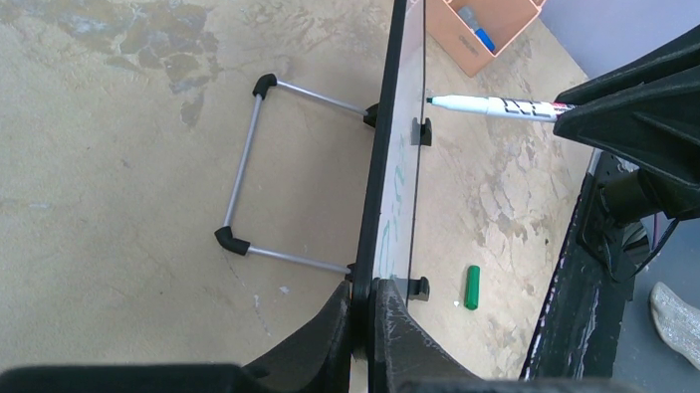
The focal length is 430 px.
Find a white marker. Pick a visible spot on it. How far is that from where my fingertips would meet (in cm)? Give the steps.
Where the fingertips would meet: pixel (370, 290), depth: about 14.8 cm
White marker: pixel (493, 106), depth: about 22.4 cm
Forward = object depth - fingertip depth = 22.4 - 14.8 = 7.6 cm
Right of the fingertips: about 6.1 cm
Down from the fingertips: about -8.3 cm
Total distance = sqrt(forward^2 + right^2 + down^2) = sqrt(7.6^2 + 6.1^2 + (-8.3)^2) = 12.8 cm
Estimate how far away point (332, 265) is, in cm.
33.6
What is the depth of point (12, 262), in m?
0.234
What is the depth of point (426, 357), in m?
0.085
